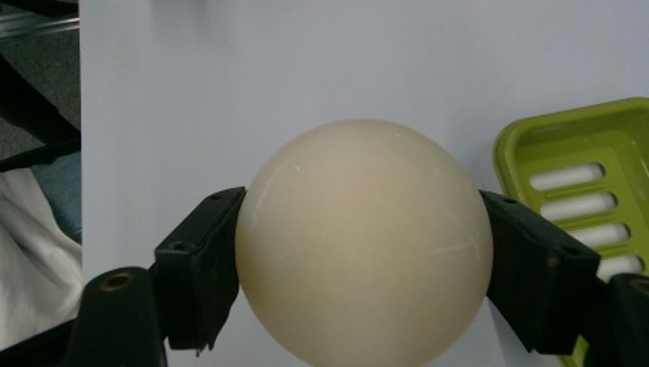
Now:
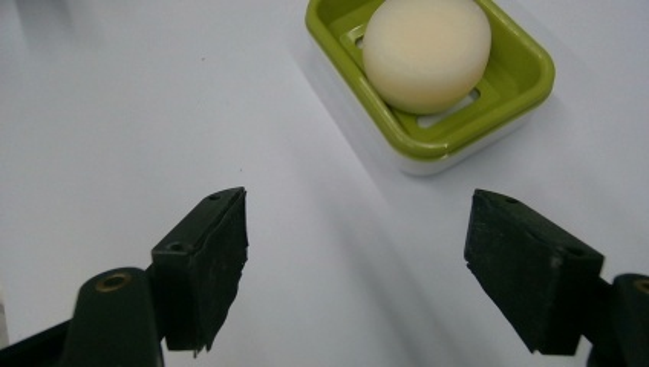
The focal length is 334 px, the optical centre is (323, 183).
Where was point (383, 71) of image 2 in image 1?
hidden
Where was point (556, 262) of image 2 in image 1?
on the gripper
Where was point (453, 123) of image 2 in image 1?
hidden
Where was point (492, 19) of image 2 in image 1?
out of view
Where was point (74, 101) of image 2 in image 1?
[187, 115]
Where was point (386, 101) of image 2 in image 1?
hidden
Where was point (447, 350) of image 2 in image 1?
out of view
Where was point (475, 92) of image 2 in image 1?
out of view
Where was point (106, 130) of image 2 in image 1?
[216, 167]
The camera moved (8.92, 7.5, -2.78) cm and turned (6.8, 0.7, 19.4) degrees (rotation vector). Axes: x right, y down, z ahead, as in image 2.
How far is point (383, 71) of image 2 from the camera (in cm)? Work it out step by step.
In image 1: hidden, so can't triangulate
Depth ≈ 17.1 cm
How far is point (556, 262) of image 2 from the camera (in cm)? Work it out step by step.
In image 1: it moves with the camera, so can't triangulate
Depth ≈ 6.4 cm
